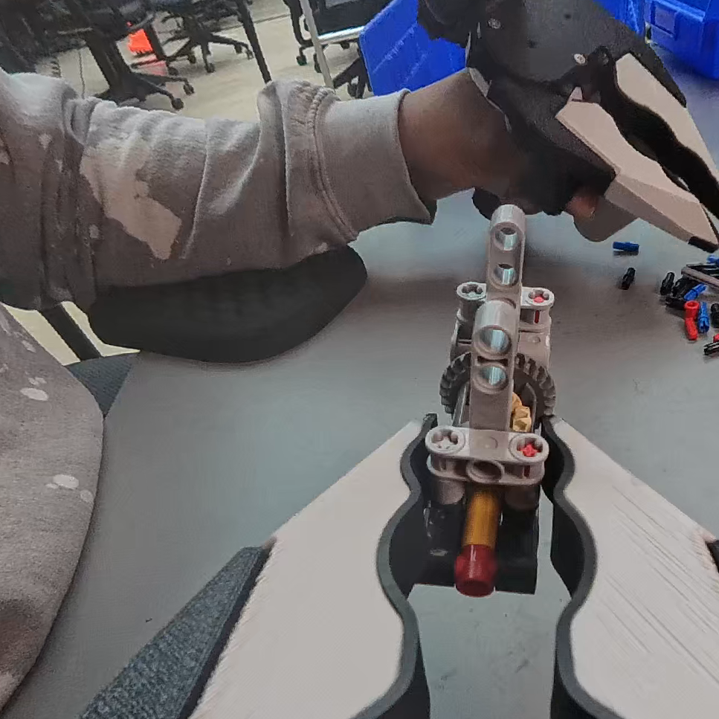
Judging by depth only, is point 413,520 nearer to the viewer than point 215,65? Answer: Yep
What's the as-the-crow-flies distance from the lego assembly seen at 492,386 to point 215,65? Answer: Around 5789 millimeters
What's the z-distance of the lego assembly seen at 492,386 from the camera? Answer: Around 110 millimeters
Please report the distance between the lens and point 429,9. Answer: Around 337 millimeters
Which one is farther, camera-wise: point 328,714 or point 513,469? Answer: Point 513,469
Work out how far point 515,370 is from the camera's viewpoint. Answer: Around 129 millimeters
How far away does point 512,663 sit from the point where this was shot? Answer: Around 173 millimeters
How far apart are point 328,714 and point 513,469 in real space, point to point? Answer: Around 59 millimeters
